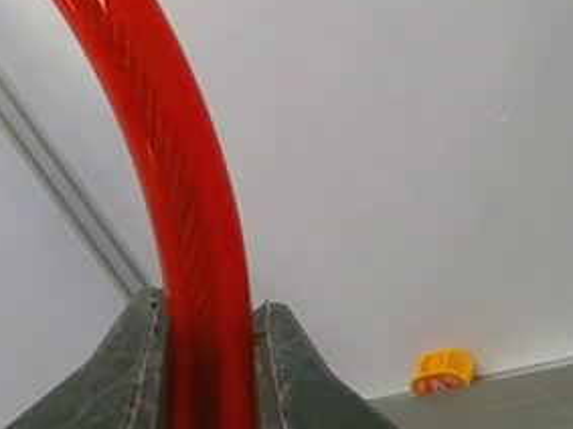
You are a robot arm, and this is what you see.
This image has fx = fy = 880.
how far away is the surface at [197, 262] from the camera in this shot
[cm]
12 centimeters

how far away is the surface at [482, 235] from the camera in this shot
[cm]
82 centimeters

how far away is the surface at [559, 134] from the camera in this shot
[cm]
74 centimeters

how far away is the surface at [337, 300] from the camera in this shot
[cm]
93 centimeters

